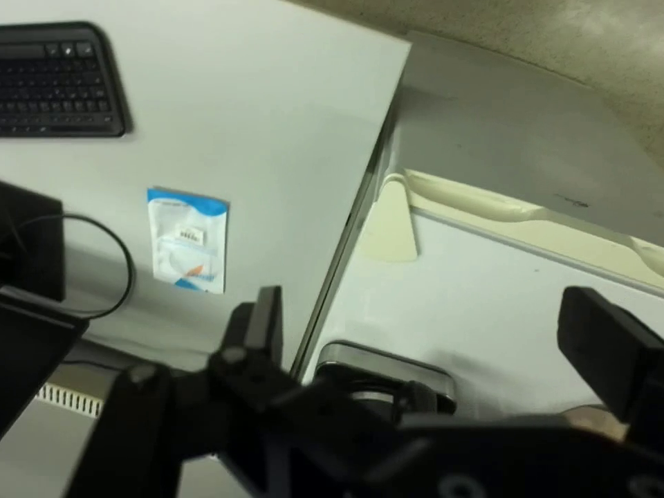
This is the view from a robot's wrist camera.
If I'm looking through this camera, how far away is the point at (148, 343)? Answer in centimetres.
About 107.6 cm.
Guess how far the point at (120, 192) is from the lens. Answer in centimetres.
About 89.4 cm.
How far would I have to move to get from the point at (68, 221) to the point at (120, 192) in a straight line? Answer in centimetres.
About 14.6 cm.
Does the gap between the lens and the point at (227, 96) exceed 34 cm?
Yes.
How far back from the lens is the point at (550, 361)? Answer in centimetres.
About 68.3 cm.
Tell me the distance from the camera to the point at (68, 221). Answer in centimetres.
About 95.5 cm.
Who's farther from the camera here, the point at (165, 403) or the point at (14, 203)?
The point at (14, 203).
